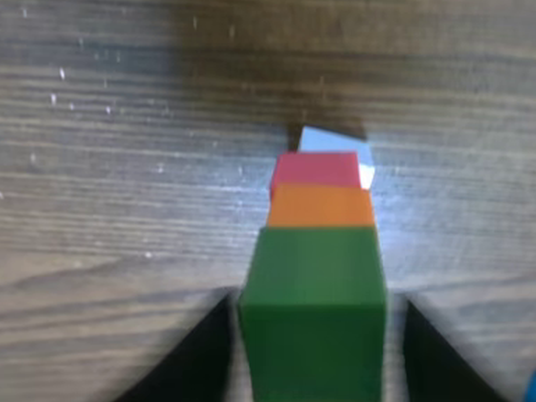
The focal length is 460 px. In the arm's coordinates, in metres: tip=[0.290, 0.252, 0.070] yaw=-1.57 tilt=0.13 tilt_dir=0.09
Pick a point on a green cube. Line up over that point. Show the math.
Green cube: at (313, 296)
Where the gripper would land: (315, 315)
Gap right in the image ~ 0.000 m
Gap up in the image ~ 0.015 m
Image right, in the arm's axes = (cos(yaw), sin(yaw)) = (cos(-1.57), sin(-1.57)) = (0.001, -1.000)
Image up, in the arm's axes = (-sin(yaw), cos(yaw)) = (1.000, 0.001)
Move = gap right * image right + gap up * image up = 0.000 * (0.001, -1.000) + 0.015 * (1.000, 0.001) = (0.015, 0.000) m
Goal = tip + move = (0.290, 0.252) + (0.015, 0.000) = (0.305, 0.252) m
Distance to move = sqrt(0.015**2 + 0.000**2) = 0.015 m
Already lined up (within 0.02 m)? 0.015 < 0.02, so yes
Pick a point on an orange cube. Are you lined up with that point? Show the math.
Orange cube: at (319, 206)
Where the gripper would land: (315, 315)
Gap right in the image ~ 0.000 m
Gap up in the image ~ 0.017 m
Image right, in the arm's axes = (cos(yaw), sin(yaw)) = (cos(-1.57), sin(-1.57)) = (0.001, -1.000)
Image up, in the arm's axes = (-sin(yaw), cos(yaw)) = (1.000, 0.001)
Move = gap right * image right + gap up * image up = 0.000 * (0.001, -1.000) + 0.017 * (1.000, 0.001) = (0.017, 0.000) m
Goal = tip + move = (0.290, 0.252) + (0.017, 0.000) = (0.307, 0.252) m
Distance to move = sqrt(0.017**2 + 0.000**2) = 0.017 m
Lined up (within 0.02 m)? 0.017 < 0.02, so yes
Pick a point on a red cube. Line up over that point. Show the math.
Red cube: at (316, 174)
Where the gripper would land: (315, 315)
Gap right in the image ~ -0.001 m
Gap up in the image ~ 0.018 m
Image right, in the arm's axes = (cos(yaw), sin(yaw)) = (cos(-1.57), sin(-1.57)) = (0.001, -1.000)
Image up, in the arm's axes = (-sin(yaw), cos(yaw)) = (1.000, 0.001)
Move = gap right * image right + gap up * image up = -0.001 * (0.001, -1.000) + 0.018 * (1.000, 0.001) = (0.018, 0.001) m
Goal = tip + move = (0.290, 0.252) + (0.018, 0.001) = (0.308, 0.253) m
Distance to move = sqrt(0.018**2 + 0.001**2) = 0.018 m
Already lined up (within 0.02 m)? 0.018 < 0.02, so yes
